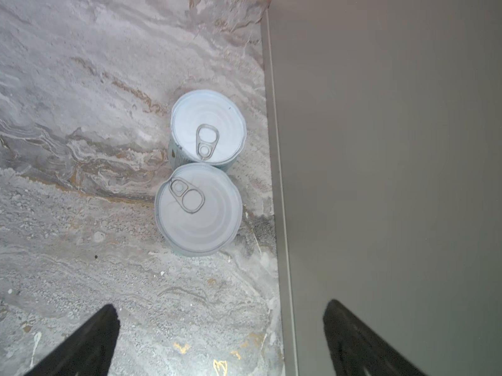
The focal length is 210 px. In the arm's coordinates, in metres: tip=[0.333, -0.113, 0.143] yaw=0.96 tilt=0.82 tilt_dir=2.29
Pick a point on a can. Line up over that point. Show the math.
Can: at (198, 199)
Going straight down, the gripper lands at: (187, 291)
Gap right in the image: about 0.001 m
Gap up in the image: about 0.072 m
Image right, in the arm's axes = (cos(yaw), sin(yaw)) = (cos(0.96), sin(0.96)) = (0.574, 0.819)
Image up, in the arm's axes = (-sin(yaw), cos(yaw)) = (-0.819, 0.574)
Move = gap right * image right + gap up * image up = 0.001 * (0.574, 0.819) + 0.072 * (-0.819, 0.574) = (-0.058, 0.042) m
Target = tip + move = (0.333, -0.113) + (-0.058, 0.042) = (0.275, -0.071) m
Distance to move = sqrt((-0.058)^2 + 0.042^2) = 0.072 m
Lined up to begin with (within 0.02 m)? 0.072 >= 0.02, so no
